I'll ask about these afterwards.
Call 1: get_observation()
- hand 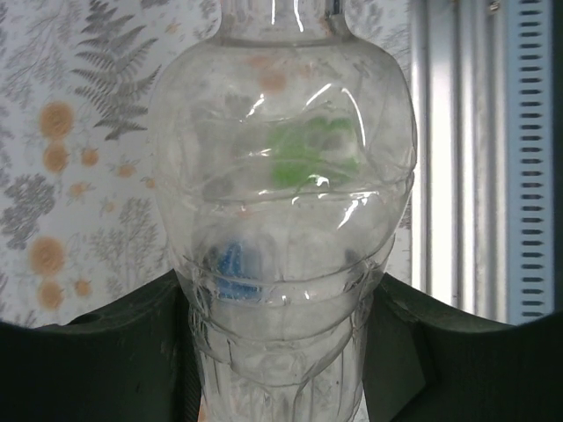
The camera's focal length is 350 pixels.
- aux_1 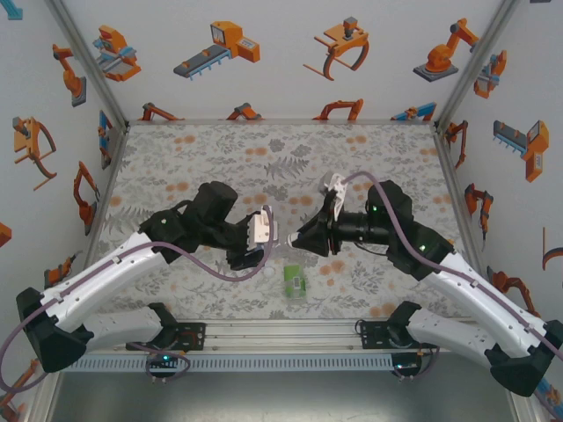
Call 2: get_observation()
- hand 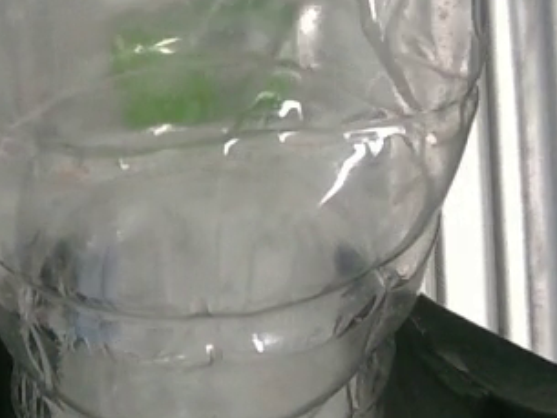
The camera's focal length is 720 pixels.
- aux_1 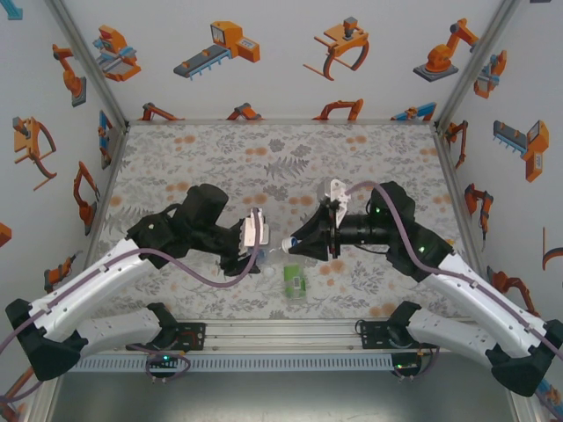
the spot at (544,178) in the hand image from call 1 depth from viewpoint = 0.32 metres
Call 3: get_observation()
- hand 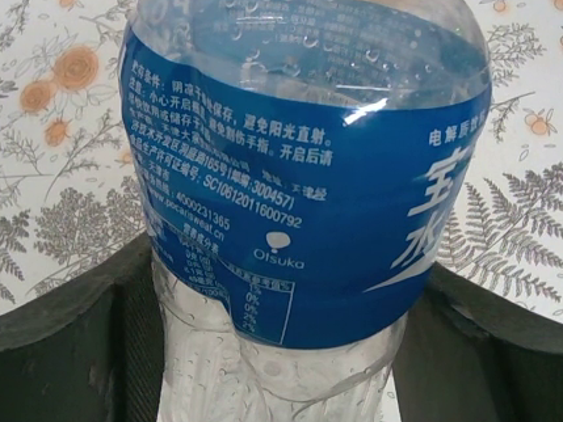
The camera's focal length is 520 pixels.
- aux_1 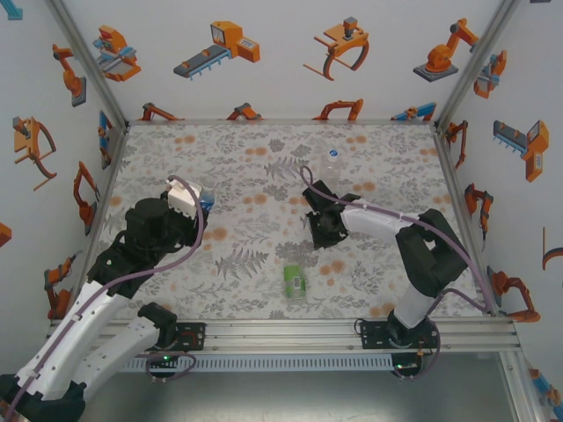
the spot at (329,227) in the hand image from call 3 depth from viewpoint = 0.08 metres
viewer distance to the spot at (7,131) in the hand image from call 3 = 0.41 metres
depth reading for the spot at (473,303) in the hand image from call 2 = 0.36 metres
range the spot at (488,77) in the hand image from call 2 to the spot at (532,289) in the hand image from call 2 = 0.11 metres
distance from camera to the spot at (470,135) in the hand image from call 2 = 0.37 metres
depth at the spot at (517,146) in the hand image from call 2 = 0.37 metres
